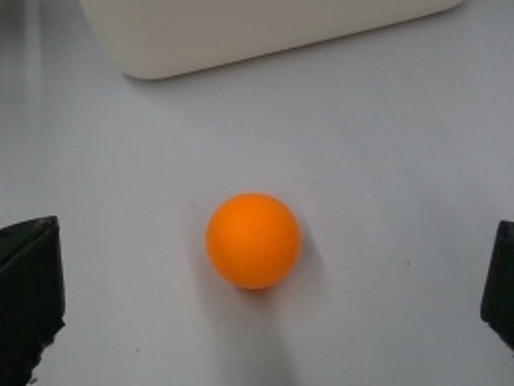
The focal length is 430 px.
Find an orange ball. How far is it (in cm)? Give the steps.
Position in the image: (254, 232)
Edge pixels: (253, 194), (253, 288)
Apparent size = 288 - 194 = 94 px
Actual size ≈ 3.8 cm
Depth = focal length * actual size / apparent size = 430 * 3.8 / 94 = 17.4 cm
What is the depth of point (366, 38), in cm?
27.2
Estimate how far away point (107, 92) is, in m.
0.264
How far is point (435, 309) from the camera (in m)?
0.183
